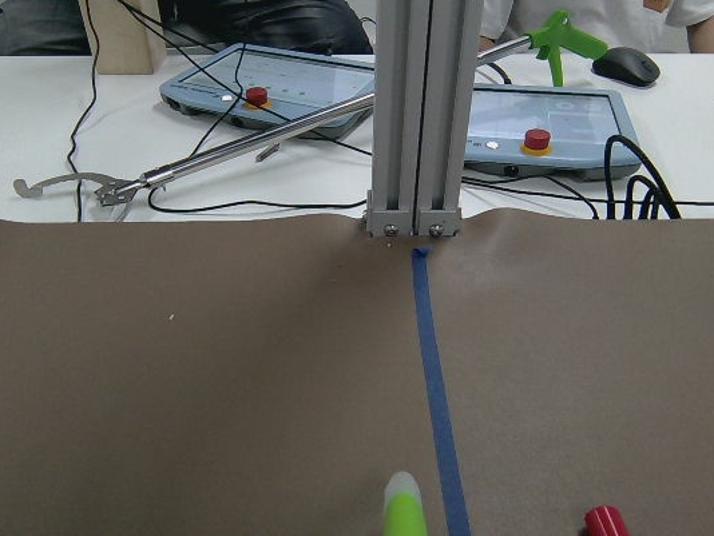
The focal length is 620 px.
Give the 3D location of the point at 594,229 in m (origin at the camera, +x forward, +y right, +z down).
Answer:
(0.473, 0.182, -0.030)

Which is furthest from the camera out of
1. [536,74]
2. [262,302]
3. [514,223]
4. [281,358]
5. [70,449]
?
[536,74]

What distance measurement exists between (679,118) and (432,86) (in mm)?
658

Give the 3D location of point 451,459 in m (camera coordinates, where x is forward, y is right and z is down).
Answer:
(0.310, 0.048, 0.097)

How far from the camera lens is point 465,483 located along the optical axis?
0.30 metres

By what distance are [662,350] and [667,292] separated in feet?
0.20

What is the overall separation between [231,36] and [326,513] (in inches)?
44.25

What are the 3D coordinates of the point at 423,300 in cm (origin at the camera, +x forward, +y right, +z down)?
(40.7, 4.4, 2.1)

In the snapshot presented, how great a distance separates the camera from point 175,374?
1.162 feet

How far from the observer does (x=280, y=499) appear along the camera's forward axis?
29.1 cm

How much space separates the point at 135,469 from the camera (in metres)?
0.30

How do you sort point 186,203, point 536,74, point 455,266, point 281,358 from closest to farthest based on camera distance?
point 281,358
point 455,266
point 186,203
point 536,74

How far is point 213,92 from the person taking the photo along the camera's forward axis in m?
0.88

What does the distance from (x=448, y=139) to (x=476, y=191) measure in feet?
1.04

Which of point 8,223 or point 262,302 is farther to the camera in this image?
point 8,223

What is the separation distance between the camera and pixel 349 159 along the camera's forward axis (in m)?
0.79

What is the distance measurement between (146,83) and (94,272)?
2.120 ft

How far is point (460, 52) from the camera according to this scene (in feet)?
1.23

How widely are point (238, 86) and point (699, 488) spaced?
2.554ft

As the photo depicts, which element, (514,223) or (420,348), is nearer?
(420,348)

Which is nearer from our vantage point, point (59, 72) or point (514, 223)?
point (514, 223)

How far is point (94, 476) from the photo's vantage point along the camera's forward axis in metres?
0.30

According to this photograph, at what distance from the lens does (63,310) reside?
39.7 cm
